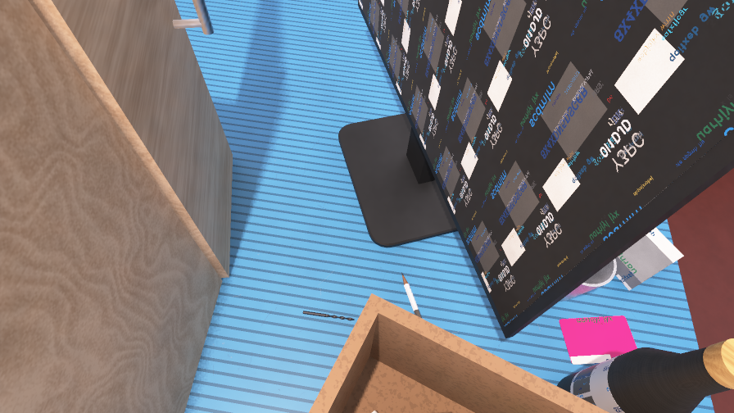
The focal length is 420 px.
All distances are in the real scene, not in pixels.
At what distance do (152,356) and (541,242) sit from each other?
34.2 cm

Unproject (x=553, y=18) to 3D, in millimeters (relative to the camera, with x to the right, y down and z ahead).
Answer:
(111, -112, 253)

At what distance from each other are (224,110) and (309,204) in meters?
0.23

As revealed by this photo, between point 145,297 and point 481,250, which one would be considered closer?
point 145,297

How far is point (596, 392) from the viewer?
0.40m

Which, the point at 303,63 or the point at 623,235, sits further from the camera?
the point at 303,63

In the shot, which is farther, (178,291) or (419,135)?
(419,135)

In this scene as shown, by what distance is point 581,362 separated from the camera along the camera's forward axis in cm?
50.2

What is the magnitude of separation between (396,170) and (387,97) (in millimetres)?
157

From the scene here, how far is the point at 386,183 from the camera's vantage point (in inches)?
24.11

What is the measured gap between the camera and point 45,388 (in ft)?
0.82

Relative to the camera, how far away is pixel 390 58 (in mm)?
579

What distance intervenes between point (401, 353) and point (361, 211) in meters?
0.23

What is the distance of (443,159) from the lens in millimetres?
472

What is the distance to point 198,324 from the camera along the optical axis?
47.4 centimetres

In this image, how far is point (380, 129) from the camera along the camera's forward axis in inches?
26.17

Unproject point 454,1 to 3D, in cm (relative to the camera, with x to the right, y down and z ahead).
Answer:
(7.5, -17.8, 36.7)
